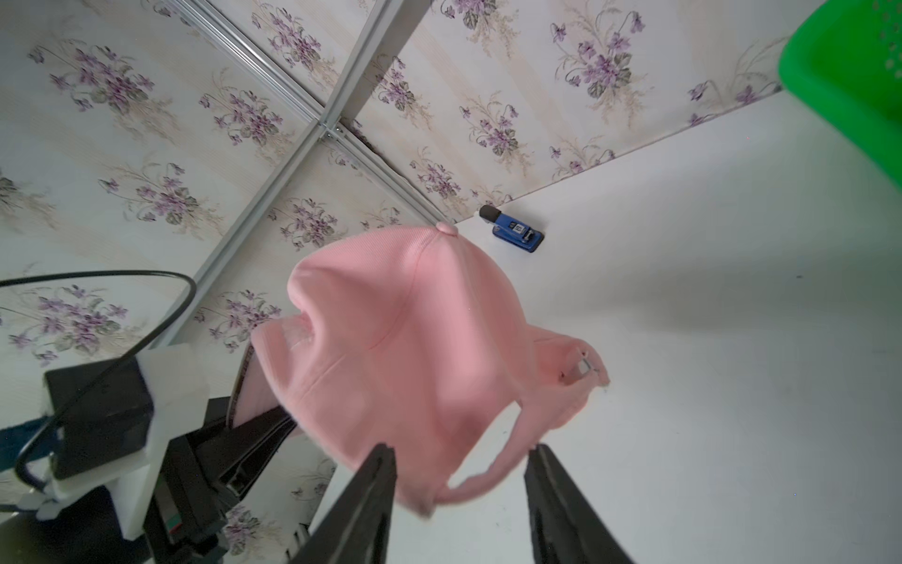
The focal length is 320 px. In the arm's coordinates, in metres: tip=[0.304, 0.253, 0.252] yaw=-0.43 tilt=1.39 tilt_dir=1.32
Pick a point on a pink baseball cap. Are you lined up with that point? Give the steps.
Pink baseball cap: pixel (358, 355)
Where the gripper would land, going straight down: below the image
Error right in the image ≈ -0.040 m
Error up in the image ≈ 0.046 m
Image right, in the arm's axes = (cos(yaw), sin(yaw)) = (cos(-0.43), sin(-0.43)) = (0.909, -0.417)
Image up, in the arm's axes = (-sin(yaw), cos(yaw)) = (0.417, 0.909)
Move = error right × image right + error up × image up = -0.040 × (0.909, -0.417) + 0.046 × (0.417, 0.909) = (-0.017, 0.058) m
Goal = tip + move = (0.304, 0.253) + (-0.017, 0.058) = (0.287, 0.311) m
Length of the move = √((-0.017)² + 0.058²) = 0.060 m
Lined up (within 0.02 m)? 0.060 ≥ 0.02, so no
